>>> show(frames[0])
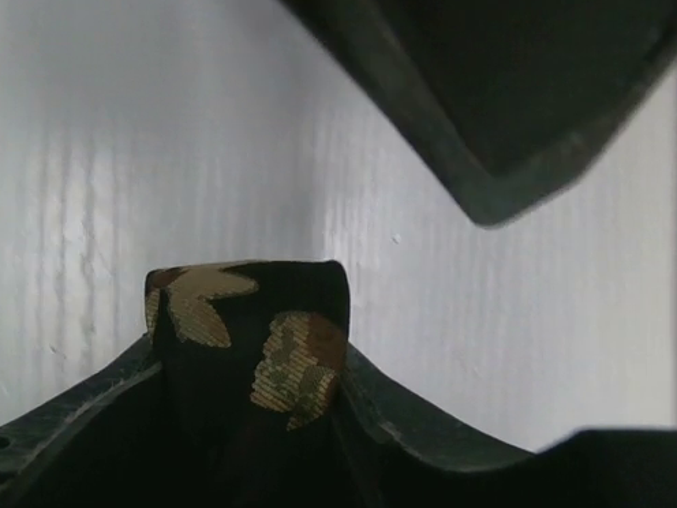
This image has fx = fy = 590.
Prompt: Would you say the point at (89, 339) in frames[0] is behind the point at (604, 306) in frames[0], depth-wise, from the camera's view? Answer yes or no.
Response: no

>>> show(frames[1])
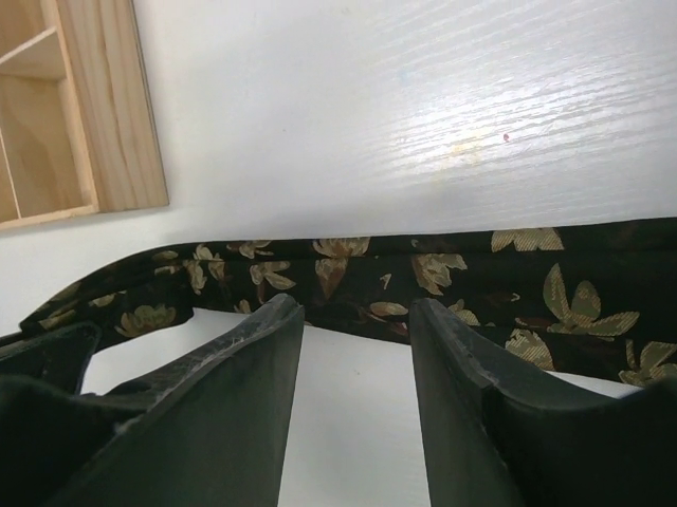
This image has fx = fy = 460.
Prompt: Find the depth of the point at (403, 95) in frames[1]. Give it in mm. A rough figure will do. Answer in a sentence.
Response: By my estimate, the point at (403, 95) in frames[1] is 206 mm from the camera.

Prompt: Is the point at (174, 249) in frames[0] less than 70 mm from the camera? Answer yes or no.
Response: no

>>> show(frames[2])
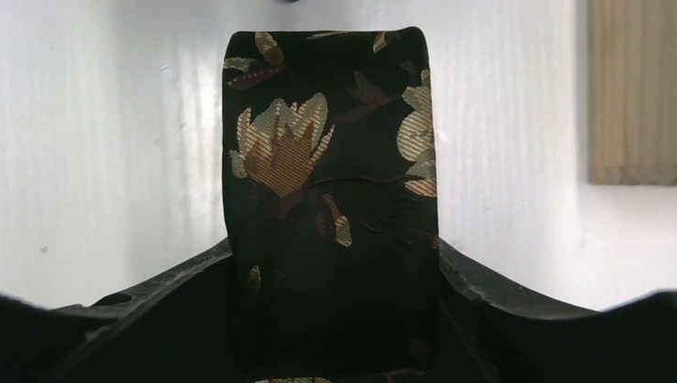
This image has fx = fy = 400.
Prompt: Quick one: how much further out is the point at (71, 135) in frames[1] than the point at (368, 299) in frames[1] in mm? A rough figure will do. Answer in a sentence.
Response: Measured from the camera, the point at (71, 135) in frames[1] sits behind the point at (368, 299) in frames[1] by 151 mm.

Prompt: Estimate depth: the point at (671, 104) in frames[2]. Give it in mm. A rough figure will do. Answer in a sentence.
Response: The distance between the camera and the point at (671, 104) in frames[2] comes out to 118 mm.

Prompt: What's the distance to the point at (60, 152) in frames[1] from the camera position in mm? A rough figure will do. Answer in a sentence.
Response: Relative to the camera, the point at (60, 152) in frames[1] sits at a depth of 373 mm.

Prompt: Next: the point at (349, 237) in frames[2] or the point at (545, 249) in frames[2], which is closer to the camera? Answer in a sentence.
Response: Of the point at (349, 237) in frames[2] and the point at (545, 249) in frames[2], the one in front from the camera's view is the point at (349, 237) in frames[2].

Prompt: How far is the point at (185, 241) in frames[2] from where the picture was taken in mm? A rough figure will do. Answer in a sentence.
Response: The range from the camera to the point at (185, 241) in frames[2] is 152 mm.

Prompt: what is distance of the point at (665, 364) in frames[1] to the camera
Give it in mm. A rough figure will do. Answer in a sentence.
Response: By my estimate, the point at (665, 364) in frames[1] is 155 mm from the camera.

